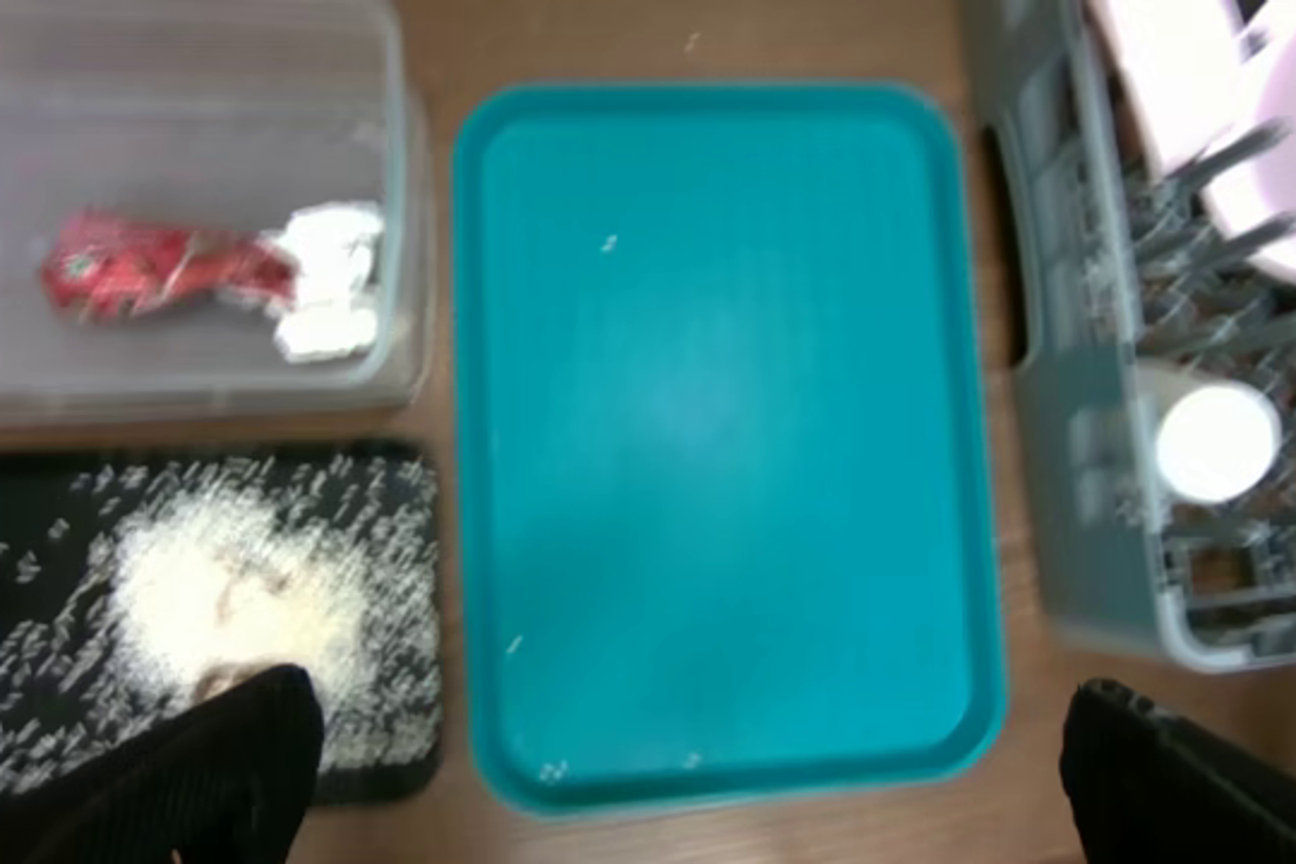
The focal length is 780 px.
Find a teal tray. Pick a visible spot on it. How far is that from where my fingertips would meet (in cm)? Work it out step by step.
Where the fingertips would meet: at (687, 710), depth ≈ 9.5 cm
Teal tray: at (733, 634), depth ≈ 45.0 cm
Forward = object depth − fingertip depth = 45.0 − 9.5 = 35.5 cm
Right of the fingertips ≈ 2.3 cm
Down from the fingertips ≈ 8.2 cm
Straight-line distance = √(forward² + right² + down²) = √(35.5² + 2.3² + 8.2²) = 36.5 cm
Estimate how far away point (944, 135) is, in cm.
47.3
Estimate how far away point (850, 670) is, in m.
0.46
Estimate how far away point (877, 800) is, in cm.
45.2
